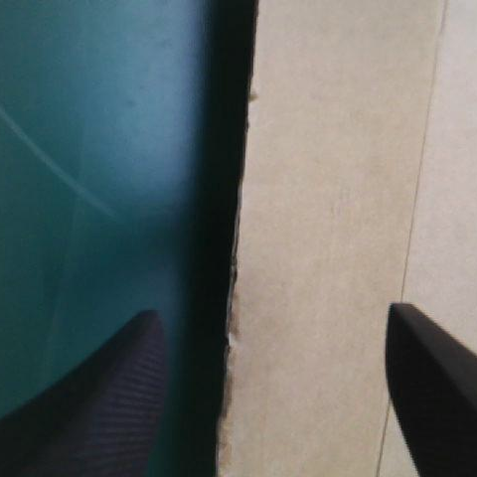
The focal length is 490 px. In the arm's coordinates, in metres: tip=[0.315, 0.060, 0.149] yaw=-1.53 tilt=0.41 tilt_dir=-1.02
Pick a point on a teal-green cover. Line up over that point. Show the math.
Teal-green cover: pixel (76, 148)
Spot straight below the gripper: (202, 264)
Gap right in the picture ≈ -0.042 m
Gap up in the picture ≈ 0.047 m
Picture right, in the arm's axes = (cos(yaw), sin(yaw)) = (cos(-1.53), sin(-1.53)) = (0.041, -0.999)
Picture up, in the arm's axes = (-sin(yaw), cos(yaw)) = (0.999, 0.041)
Move = gap right · picture right + gap up · picture up = -0.042 · (0.041, -0.999) + 0.047 · (0.999, 0.041) = (0.045, 0.044) m
New position = tip + move = (0.315, 0.060) + (0.045, 0.044) = (0.360, 0.104) m
Length of the move = √(0.045² + 0.044²) = 0.063 m
Lined up already (within 0.02 m)? 0.063 ≥ 0.02, so no
